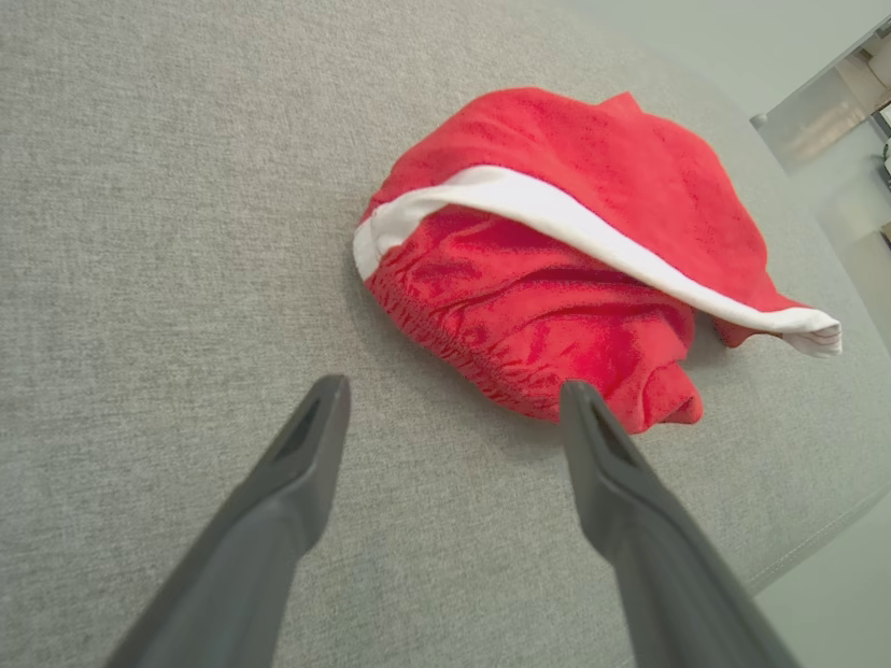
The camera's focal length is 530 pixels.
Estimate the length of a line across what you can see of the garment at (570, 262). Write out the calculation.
Actual size ≈ 14.2 cm
Edges: (460, 111), (688, 422)
Size in the image = √((688 - 460)² + (422 - 111)²) = 386 px
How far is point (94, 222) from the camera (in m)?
0.158
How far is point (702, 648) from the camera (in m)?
0.057
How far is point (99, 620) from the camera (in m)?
0.129
